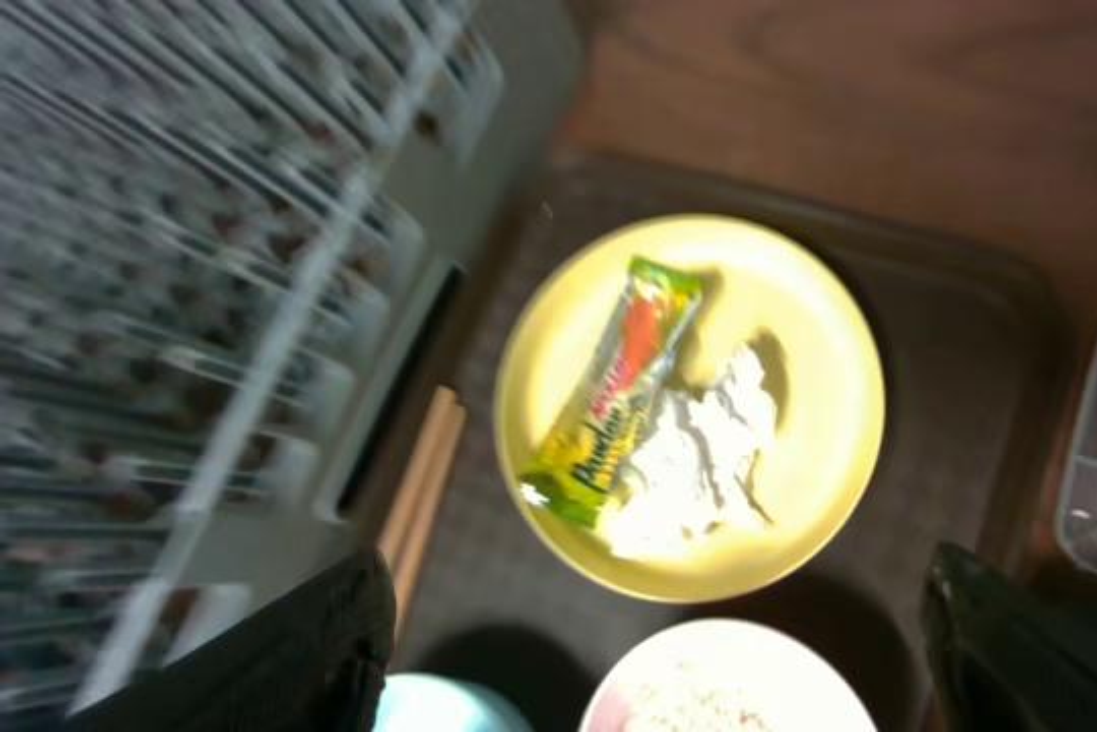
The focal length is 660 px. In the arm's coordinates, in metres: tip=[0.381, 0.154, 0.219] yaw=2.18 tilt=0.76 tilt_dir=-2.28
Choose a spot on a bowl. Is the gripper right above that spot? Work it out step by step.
Bowl: pixel (783, 684)
Where the gripper would land: (758, 582)
Offset right in the picture ~ 0.008 m
Offset up in the picture ~ -0.041 m
Picture right, in the arm's axes = (cos(yaw), sin(yaw)) = (cos(2.18), sin(2.18)) = (-0.572, 0.820)
Picture up, in the arm's axes = (-sin(yaw), cos(yaw)) = (-0.820, -0.572)
Move = offset right * picture right + offset up * picture up = 0.008 * (-0.572, 0.820) + (-0.041) * (-0.820, -0.572) = (0.029, 0.030) m
Goal = tip + move = (0.381, 0.154) + (0.029, 0.030) = (0.410, 0.184) m
Length of the move = sqrt(0.029**2 + 0.030**2) = 0.042 m
Lined up (within 0.02 m)? 0.042 >= 0.02, so no
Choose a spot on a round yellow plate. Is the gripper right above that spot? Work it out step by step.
Round yellow plate: pixel (779, 306)
Where the gripper would land: (758, 582)
Offset right in the picture ~ 0.015 m
Offset up in the picture ~ 0.128 m
Picture right, in the arm's axes = (cos(yaw), sin(yaw)) = (cos(2.18), sin(2.18)) = (-0.572, 0.820)
Picture up, in the arm's axes = (-sin(yaw), cos(yaw)) = (-0.820, -0.572)
Move = offset right * picture right + offset up * picture up = 0.015 * (-0.572, 0.820) + 0.128 * (-0.820, -0.572) = (-0.114, -0.061) m
Goal = tip + move = (0.381, 0.154) + (-0.114, -0.061) = (0.267, 0.093) m
Length of the move = sqrt((-0.114)**2 + (-0.061)**2) = 0.129 m
Lined up (within 0.02 m)? 0.129 >= 0.02, so no
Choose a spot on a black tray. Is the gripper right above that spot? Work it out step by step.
Black tray: pixel (521, 629)
Where the gripper would land: (758, 582)
Offset right in the picture ~ -0.119 m
Offset up in the picture ~ -0.024 m
Picture right, in the arm's axes = (cos(yaw), sin(yaw)) = (cos(2.18), sin(2.18)) = (-0.572, 0.820)
Picture up, in the arm's axes = (-sin(yaw), cos(yaw)) = (-0.820, -0.572)
Move = offset right * picture right + offset up * picture up = -0.119 * (-0.572, 0.820) + (-0.024) * (-0.820, -0.572) = (0.088, -0.084) m
Goal = tip + move = (0.381, 0.154) + (0.088, -0.084) = (0.469, 0.070) m
Length of the move = sqrt(0.088**2 + (-0.084)**2) = 0.122 m
Lined up (within 0.02 m)? 0.122 >= 0.02, so no
